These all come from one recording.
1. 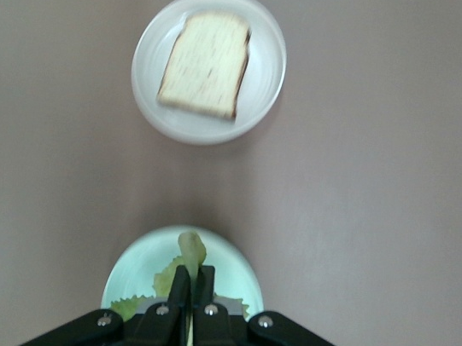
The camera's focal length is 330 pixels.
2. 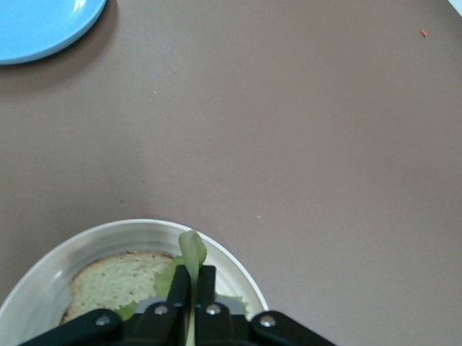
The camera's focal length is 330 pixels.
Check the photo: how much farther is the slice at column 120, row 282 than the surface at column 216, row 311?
125 millimeters.
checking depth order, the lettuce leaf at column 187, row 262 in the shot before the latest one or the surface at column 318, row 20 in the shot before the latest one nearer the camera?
The lettuce leaf at column 187, row 262 in the shot before the latest one.
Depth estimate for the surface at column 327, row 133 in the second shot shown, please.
324 millimeters.
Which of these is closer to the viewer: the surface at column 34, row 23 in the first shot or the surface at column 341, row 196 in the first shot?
The surface at column 341, row 196 in the first shot.
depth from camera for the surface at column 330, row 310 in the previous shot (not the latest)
401 millimeters.
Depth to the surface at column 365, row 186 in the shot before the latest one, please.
408 millimeters.
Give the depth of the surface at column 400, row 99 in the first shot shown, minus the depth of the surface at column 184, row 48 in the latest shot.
71 millimeters.
